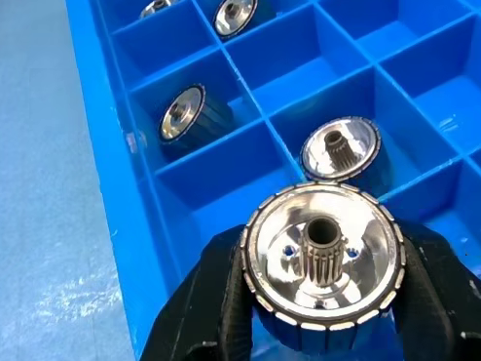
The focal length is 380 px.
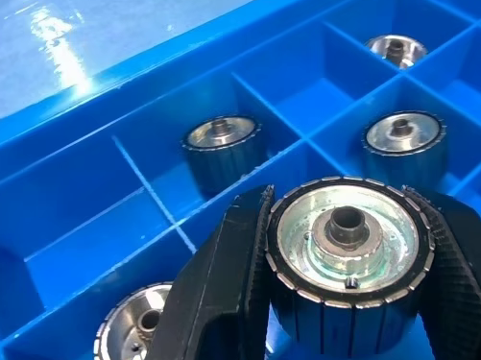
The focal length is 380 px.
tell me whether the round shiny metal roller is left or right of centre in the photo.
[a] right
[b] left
a
